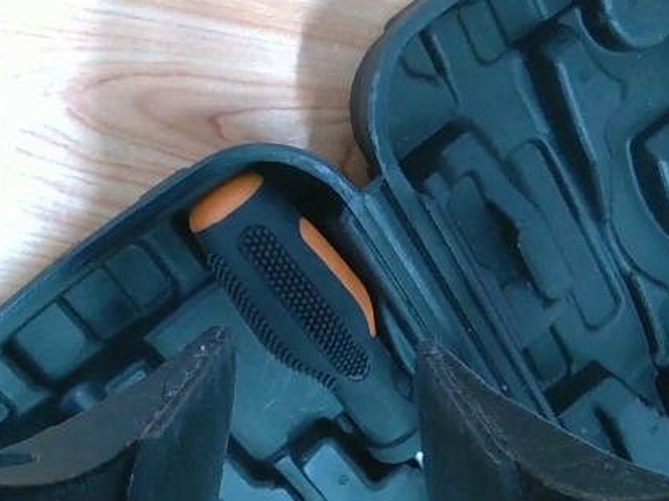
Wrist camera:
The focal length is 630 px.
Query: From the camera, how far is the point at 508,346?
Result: 18.9cm
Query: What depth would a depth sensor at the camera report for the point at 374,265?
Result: 17.2cm
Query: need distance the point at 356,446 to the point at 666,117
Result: 15.0cm
